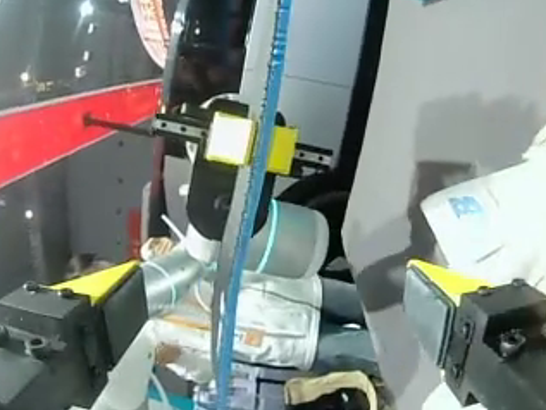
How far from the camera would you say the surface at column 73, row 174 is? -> 200 in
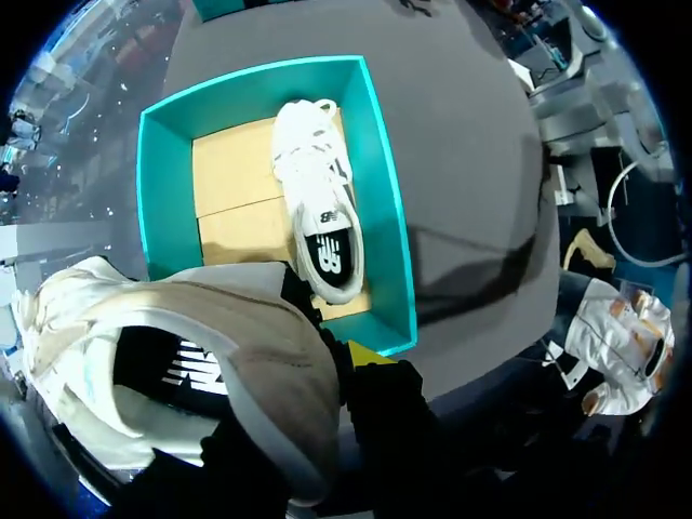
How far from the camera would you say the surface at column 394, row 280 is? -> 11 in
